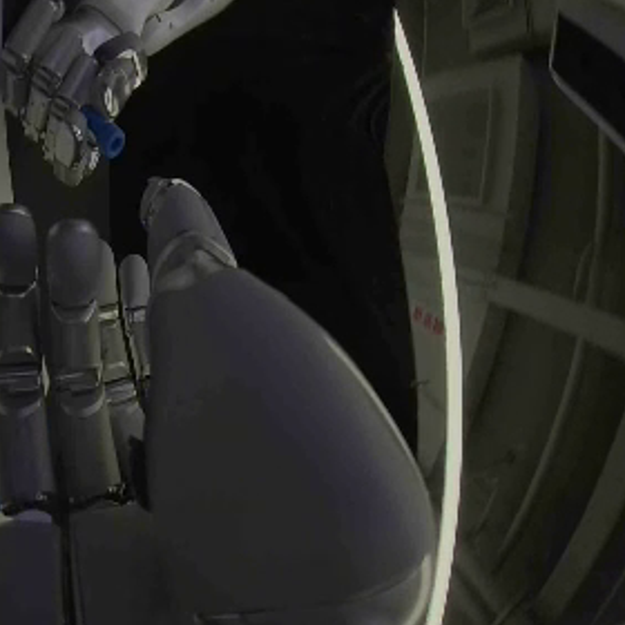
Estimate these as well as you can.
(1) What's the depth of pixel <373, 327> in this frame? Measure in centimetres. Number only.
Solution: 115.3
(2) What depth would a depth sensor at the camera report for pixel <400, 356>? Measure in centimetres. Number only.
Solution: 126.3
(3) depth of pixel <313, 280>
Measure in centimetres. Number only.
Solution: 97.7
(4) Estimate the camera's range to pixel <485, 385>. Measure in centimetres. Number only.
Solution: 253.9
